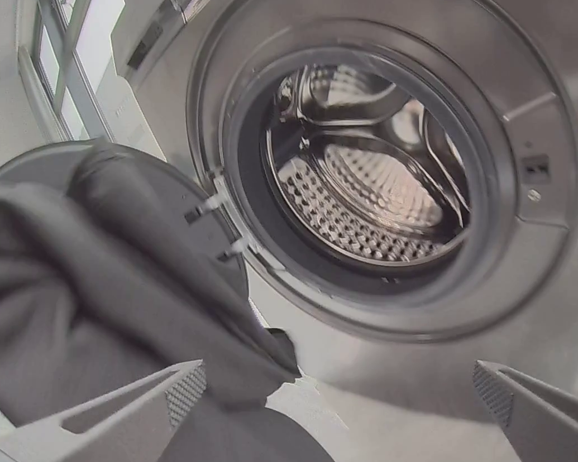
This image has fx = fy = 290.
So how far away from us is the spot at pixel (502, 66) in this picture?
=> 14.5 cm.
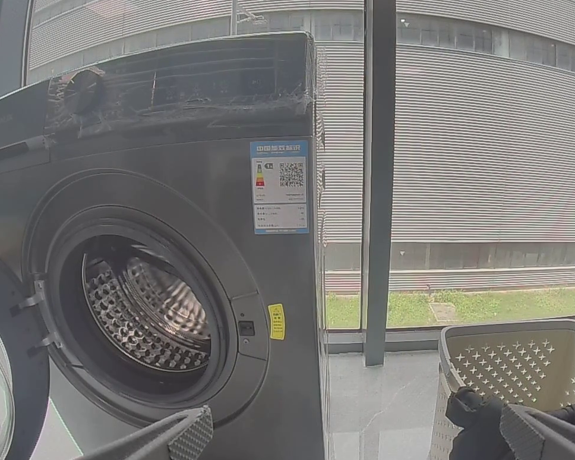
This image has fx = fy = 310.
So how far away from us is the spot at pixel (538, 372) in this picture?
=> 53.2 cm.
